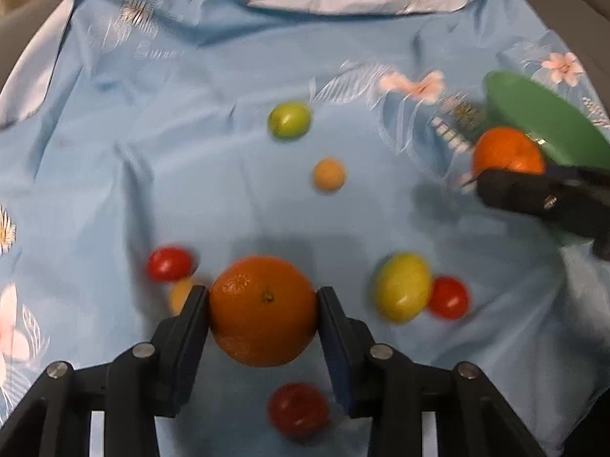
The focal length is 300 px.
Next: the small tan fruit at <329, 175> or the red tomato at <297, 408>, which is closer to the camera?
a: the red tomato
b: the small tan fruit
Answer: a
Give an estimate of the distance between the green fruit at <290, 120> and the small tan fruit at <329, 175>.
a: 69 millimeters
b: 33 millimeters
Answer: a
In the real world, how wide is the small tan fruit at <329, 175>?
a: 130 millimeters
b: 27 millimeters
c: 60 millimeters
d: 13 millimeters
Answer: b
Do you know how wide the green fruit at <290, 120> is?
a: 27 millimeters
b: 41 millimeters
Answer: b
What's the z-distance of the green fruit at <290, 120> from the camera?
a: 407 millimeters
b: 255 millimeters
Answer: b
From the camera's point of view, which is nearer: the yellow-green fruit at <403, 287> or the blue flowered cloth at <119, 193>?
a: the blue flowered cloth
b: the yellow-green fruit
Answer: b
